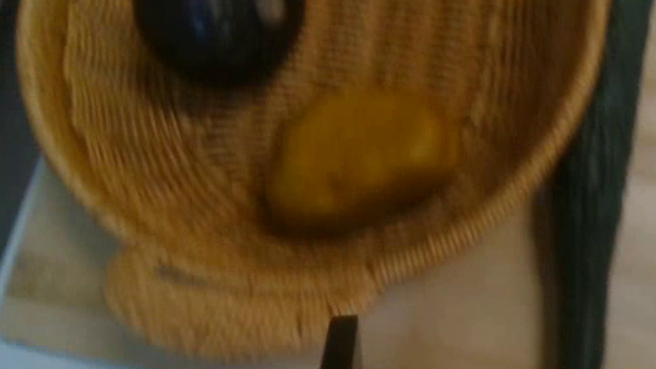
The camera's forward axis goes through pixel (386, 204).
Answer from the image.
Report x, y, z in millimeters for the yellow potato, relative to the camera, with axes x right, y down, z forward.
(-8, -23, 326)

